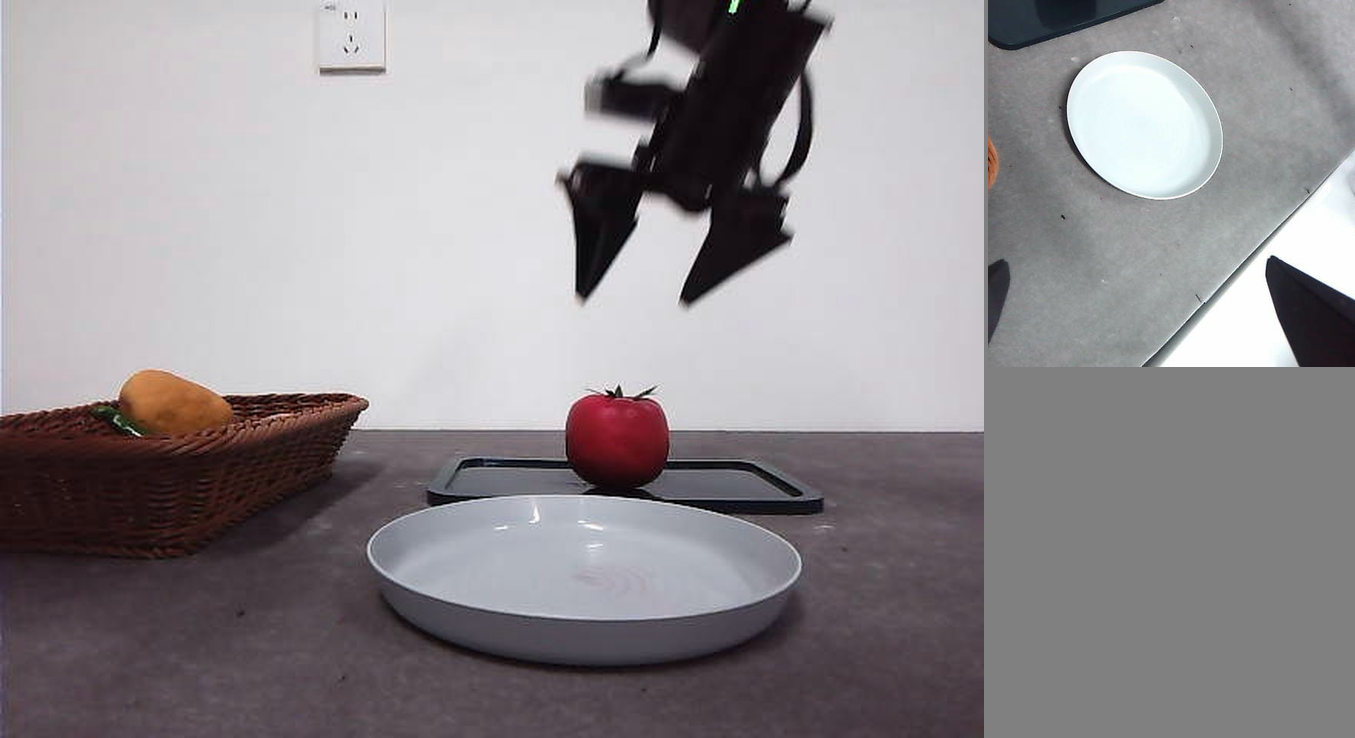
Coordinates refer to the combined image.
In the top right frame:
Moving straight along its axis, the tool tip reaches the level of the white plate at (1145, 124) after 29.9 centimeters.
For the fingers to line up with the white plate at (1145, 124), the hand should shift 0.6 centimeters to the right.
